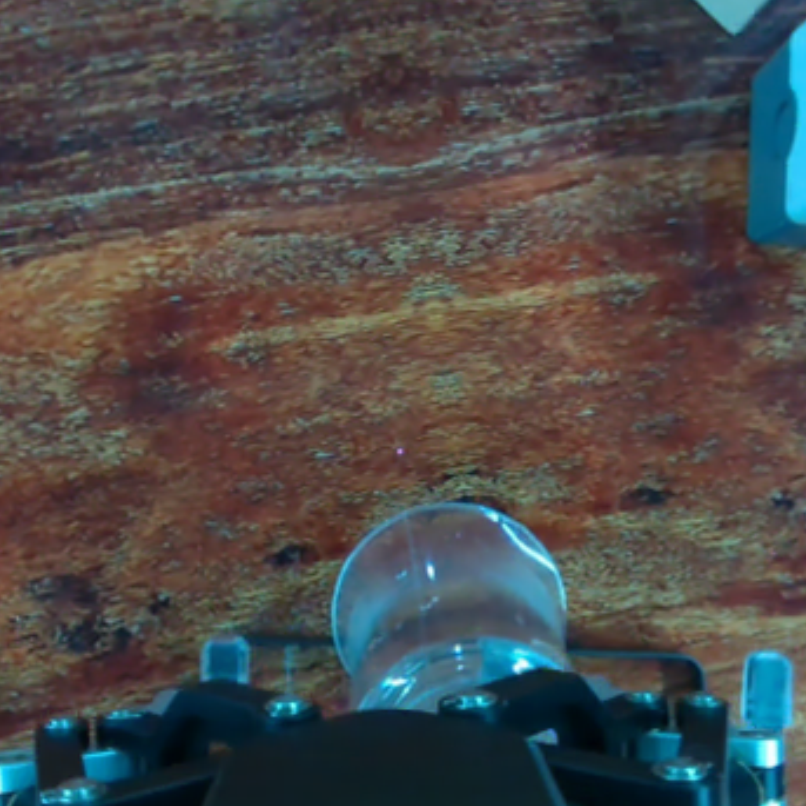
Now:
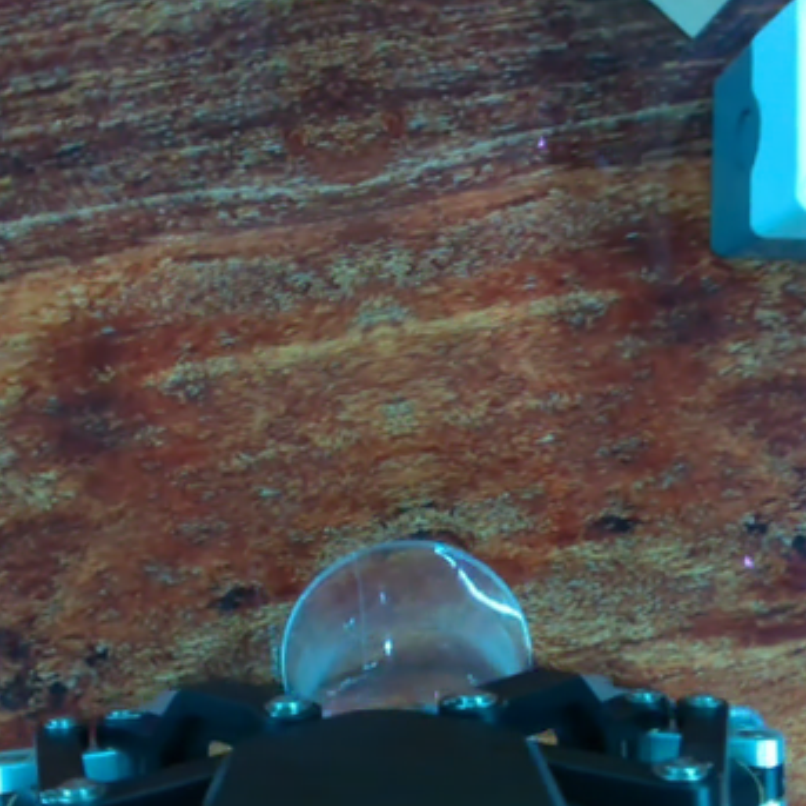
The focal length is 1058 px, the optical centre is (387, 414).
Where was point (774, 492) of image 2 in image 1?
[801, 469]
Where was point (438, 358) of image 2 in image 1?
[484, 333]
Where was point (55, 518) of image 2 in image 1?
[123, 473]
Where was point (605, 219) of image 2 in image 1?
[646, 205]
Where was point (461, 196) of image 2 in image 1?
[510, 179]
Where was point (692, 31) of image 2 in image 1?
[732, 29]
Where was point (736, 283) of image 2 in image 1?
[770, 269]
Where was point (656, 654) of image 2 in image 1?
[685, 620]
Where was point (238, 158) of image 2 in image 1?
[301, 139]
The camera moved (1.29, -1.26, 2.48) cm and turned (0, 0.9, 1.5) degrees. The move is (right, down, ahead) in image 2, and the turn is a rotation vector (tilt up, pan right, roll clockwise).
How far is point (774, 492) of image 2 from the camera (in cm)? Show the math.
Same point in image 1: (801, 469)
Lens distortion: small
With the camera's turn undone = (801, 469) rotated by (0, -0.9, -1.5) degrees = (783, 458)
Parallax in y = 458 - 492 = -34 px
Pixels from centre = 458 - 414 = 44 px
Depth = (focal length * move down - pixels from centre * move ahead) / parallax = (1058 * (-1.26) - 44 * 2.48) / (-34) = (-1333.08 - 109.12) / (-34) = -1442.2 / (-34) = 42.4 cm
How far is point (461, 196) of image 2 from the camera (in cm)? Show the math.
Same point in image 1: (510, 179)
Lens distortion: small
With the camera's turn undone = (510, 179) rotated by (0, -0.9, -1.5) degrees = (487, 176)
Parallax in x = 487 - 461 = 26 px
Pixels from centre = 487 - 387 = 100 px
Depth = (focal length * move right - pixels from centre * move ahead) / parallax = (1058 * 1.29 - 100 * 2.48) / 26 = (1364.82 - 248) / 26 = 1116.82 / 26 = 43.0 cm
